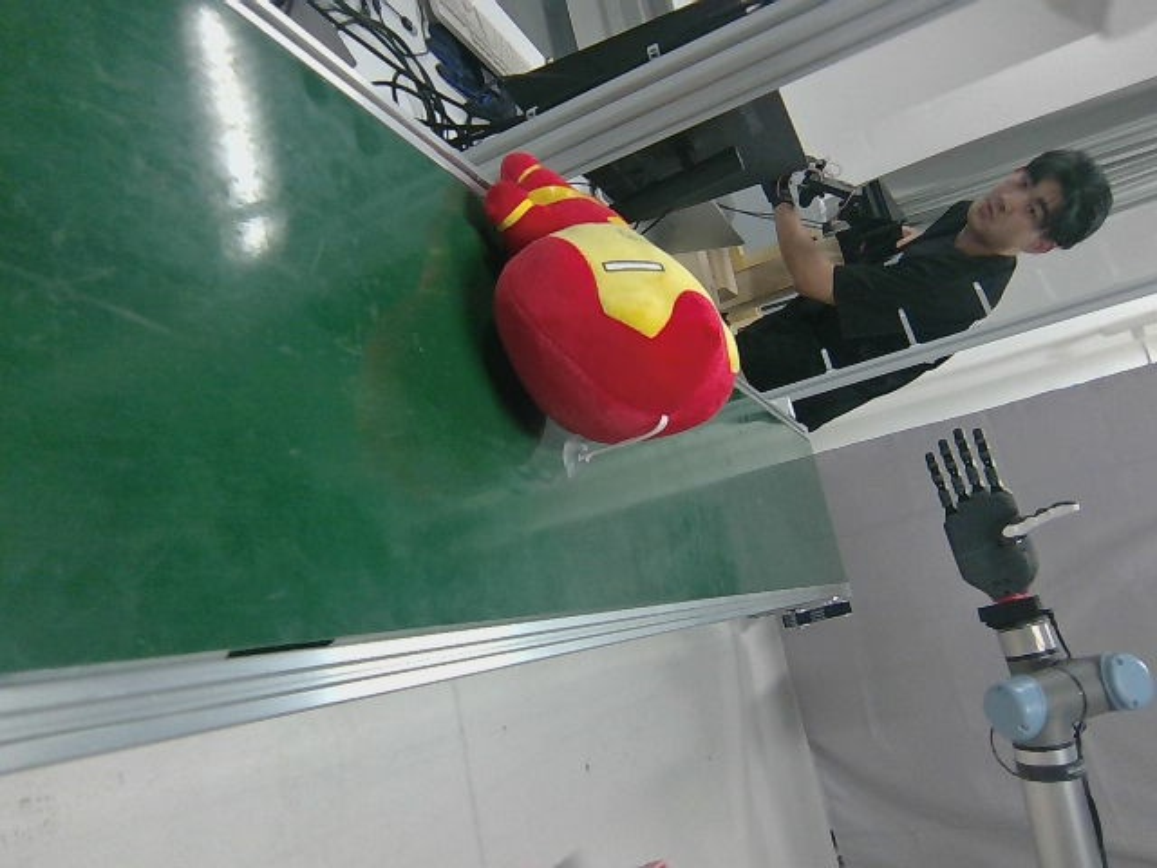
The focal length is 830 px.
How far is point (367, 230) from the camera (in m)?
0.371
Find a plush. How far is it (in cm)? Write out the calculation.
Position in the image: (620, 344)
Opposite edges: (528, 388), (646, 241)
Size in the image = √((646 - 528)² + (388 - 241)²) = 189 px
Actual size ≈ 10.2 cm
Distance from the camera = focal length × actual size / size in the image = 830 × 10.2 / 189 = 44.8 cm
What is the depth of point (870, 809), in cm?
163.5
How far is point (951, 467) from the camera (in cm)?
133.0
